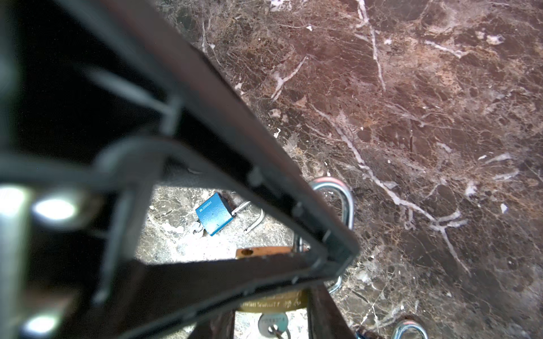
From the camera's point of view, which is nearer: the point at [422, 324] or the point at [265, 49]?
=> The point at [422, 324].
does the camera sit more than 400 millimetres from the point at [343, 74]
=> No.
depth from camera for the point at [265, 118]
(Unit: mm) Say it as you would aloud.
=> Two hundred forty-eight millimetres.
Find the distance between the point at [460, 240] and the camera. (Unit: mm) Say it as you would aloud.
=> One hundred eighty-nine millimetres.
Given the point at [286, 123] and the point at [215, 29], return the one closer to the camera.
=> The point at [286, 123].
